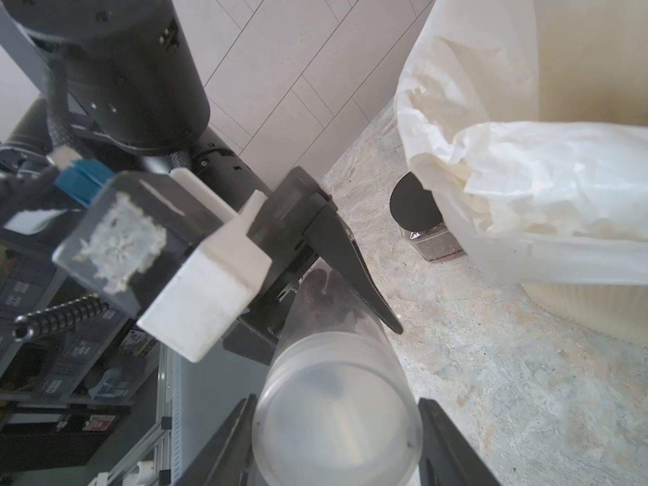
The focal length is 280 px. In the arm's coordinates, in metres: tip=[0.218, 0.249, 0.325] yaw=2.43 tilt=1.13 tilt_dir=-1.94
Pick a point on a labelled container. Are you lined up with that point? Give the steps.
Labelled container: pixel (336, 423)
Spot straight below the gripper: (338, 412)
Gap right in the image ≈ 0.005 m
Gap up in the image ≈ -0.003 m
Image right, in the arm's axes = (cos(yaw), sin(yaw)) = (cos(2.43), sin(2.43)) = (-0.757, 0.653)
Image up, in the arm's axes = (-sin(yaw), cos(yaw)) = (-0.653, -0.757)
Move = gap right × image right + gap up × image up = 0.005 × (-0.757, 0.653) + (-0.003) × (-0.653, -0.757) = (-0.002, 0.006) m
Target = tip + move = (0.218, 0.249) + (-0.002, 0.006) = (0.216, 0.255) m
Distance to move = √((-0.002)² + 0.006²) = 0.006 m
Lined up (within 0.02 m)? 0.006 < 0.02, so yes
